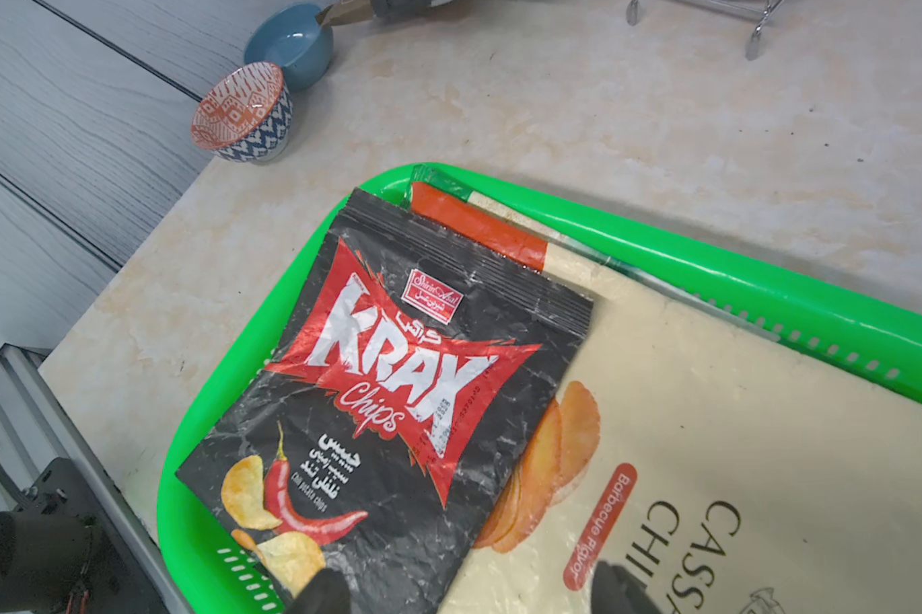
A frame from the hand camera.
[request] Is the black bag at (394,403) positioned less than 0.06 meters from the arm's fingertips?
A) Yes
B) No
[reply] B) No
[request] Would you say the basket at (881,336) is less than 0.1 meters from the gripper's fingertips?
A) No
B) Yes
[reply] A) No
[request] Distance between end-effector fingertips and the cream bag at (777,481)?
A) 0.25 meters
B) 0.13 meters
C) 0.46 meters
[reply] B) 0.13 meters
